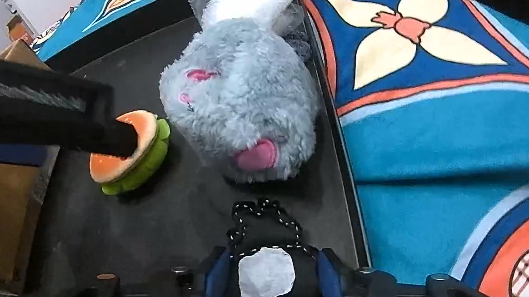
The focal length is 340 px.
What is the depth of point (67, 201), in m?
0.23
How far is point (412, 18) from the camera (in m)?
0.23
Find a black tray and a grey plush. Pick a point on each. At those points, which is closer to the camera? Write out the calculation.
Black tray: pixel (172, 221), depth ≈ 19.3 cm
Grey plush: pixel (258, 90), depth ≈ 14.8 cm
Compare the depths: 14.8 < 19.3
Closer: grey plush
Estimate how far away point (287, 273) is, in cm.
12.6
